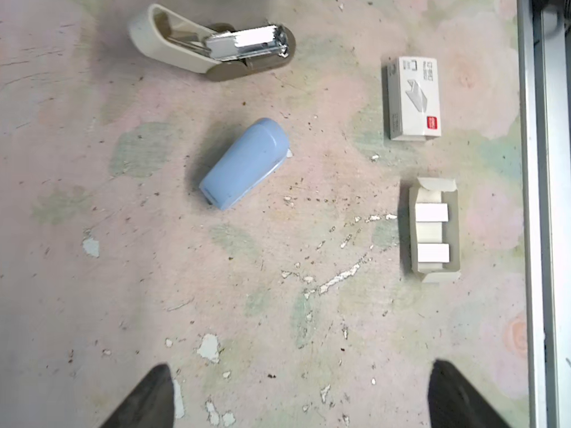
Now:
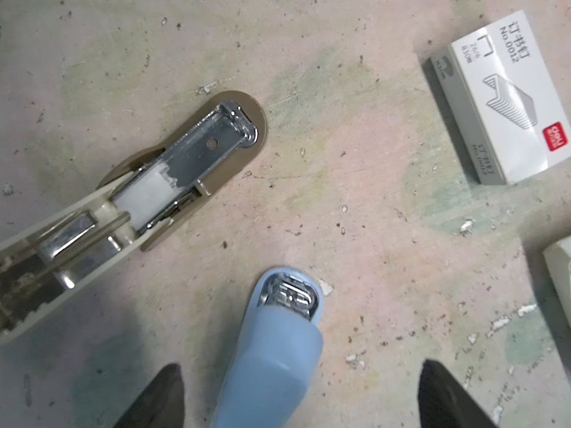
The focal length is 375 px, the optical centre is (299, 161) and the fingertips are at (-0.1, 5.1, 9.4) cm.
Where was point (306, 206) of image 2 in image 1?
[296, 105]
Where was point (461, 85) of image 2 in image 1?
[396, 79]
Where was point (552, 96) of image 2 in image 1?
[437, 104]
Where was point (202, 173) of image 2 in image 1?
[253, 53]
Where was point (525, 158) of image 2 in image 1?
[415, 125]
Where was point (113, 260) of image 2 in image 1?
[197, 61]
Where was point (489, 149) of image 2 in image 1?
[399, 115]
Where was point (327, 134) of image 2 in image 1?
[322, 75]
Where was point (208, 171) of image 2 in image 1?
[257, 55]
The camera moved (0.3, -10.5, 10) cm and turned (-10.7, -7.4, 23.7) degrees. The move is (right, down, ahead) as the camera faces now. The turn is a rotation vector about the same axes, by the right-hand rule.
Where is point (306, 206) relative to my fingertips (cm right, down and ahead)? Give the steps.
Match in image 1: (296, 105)
Lens distortion: small
Corrected for the turn = (296, 105) rotated by (10.7, 7.4, -23.7) degrees = (306, 28)
Disparity in y = 28 - 206 = -178 px
Pixels from centre = 28 - 161 = -133 px
Depth = (focal length * move down - pixels from centre * move ahead) / disparity = (375 * (-10.5) - (-133) * 10) / (-178) = (-3937.5 - (-1330)) / (-178) = -2607.5 / (-178) = 14.6 cm
Right of the camera ~ 0.3 cm
Down from the camera ~ 1.6 cm
From the fingertips = (right, down, depth) - fingertips = (0.3, 1.6, 14.6) - (-0.1, 5.1, 9.4) = (0.4, -3.5, 5.2) cm
Between the fingers? no
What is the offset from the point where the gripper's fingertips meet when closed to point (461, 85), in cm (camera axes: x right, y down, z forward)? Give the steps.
Match in image 1: (396, 79)
Lens distortion: small
Corrected for the turn = (396, 79) rotated by (10.7, 7.4, -23.7) degrees = (396, -49)
Disparity in y = -49 - 85 = -134 px
Pixels from centre = -49 - 161 = -210 px
Depth = (focal length * move down - pixels from centre * move ahead) / disparity = (375 * (-10.5) - (-210) * 10) / (-134) = (-3937.5 - (-2100)) / (-134) = -1837.5 / (-134) = 13.7 cm
Right of the camera ~ 5.9 cm
Down from the camera ~ -2.6 cm
From the fingertips = (right, down, depth) - fingertips = (5.9, -2.6, 13.7) - (-0.1, 5.1, 9.4) = (6.0, -7.7, 4.3) cm
Between the fingers? no
